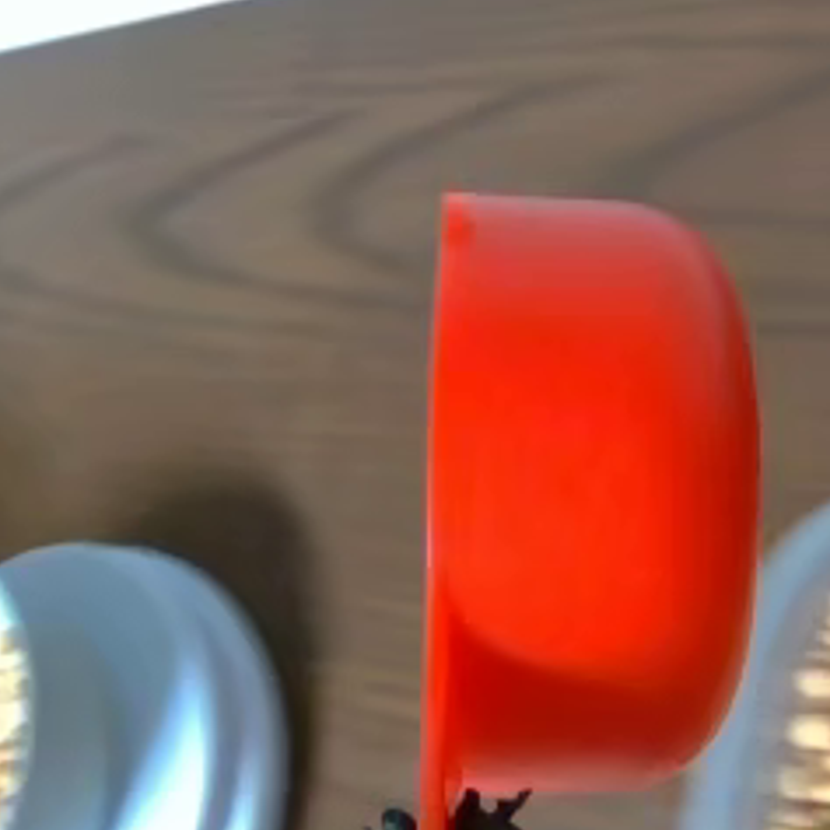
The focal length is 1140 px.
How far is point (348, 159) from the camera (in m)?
0.407
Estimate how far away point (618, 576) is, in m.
0.090
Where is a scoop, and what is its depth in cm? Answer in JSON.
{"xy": [597, 439], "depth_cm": 9.1}
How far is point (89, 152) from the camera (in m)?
0.490
